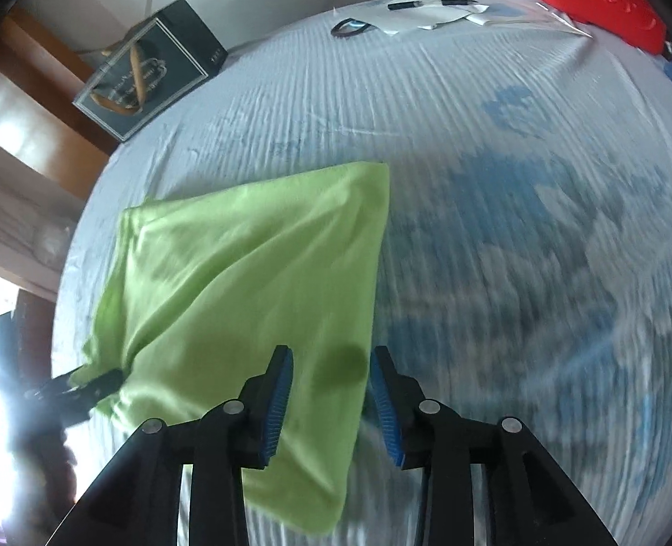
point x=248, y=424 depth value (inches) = 2.6
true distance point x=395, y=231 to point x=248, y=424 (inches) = 5.0
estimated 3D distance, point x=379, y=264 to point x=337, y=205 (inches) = 1.6
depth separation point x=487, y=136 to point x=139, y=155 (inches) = 7.9
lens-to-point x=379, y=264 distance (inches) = 6.1
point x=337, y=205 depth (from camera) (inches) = 6.0
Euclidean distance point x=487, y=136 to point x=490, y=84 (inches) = 2.7
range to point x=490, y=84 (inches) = 6.4
